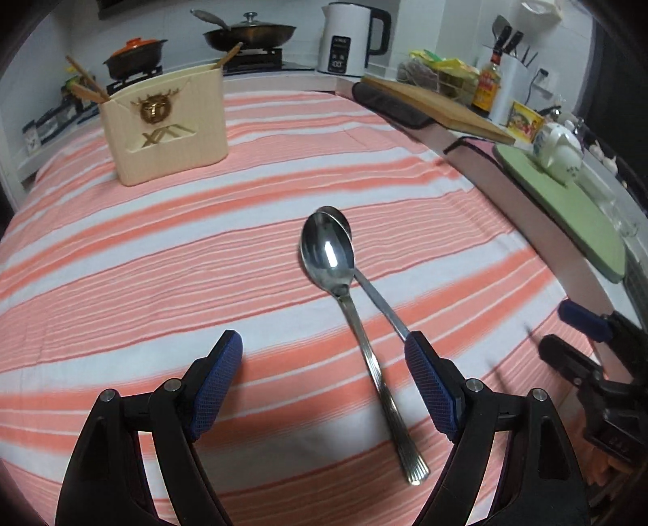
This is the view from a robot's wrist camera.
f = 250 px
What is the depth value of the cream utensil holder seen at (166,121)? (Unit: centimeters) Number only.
20.6

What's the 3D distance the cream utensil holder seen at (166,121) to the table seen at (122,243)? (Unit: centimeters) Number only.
14.6

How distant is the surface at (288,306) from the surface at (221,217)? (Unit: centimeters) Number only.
10.7

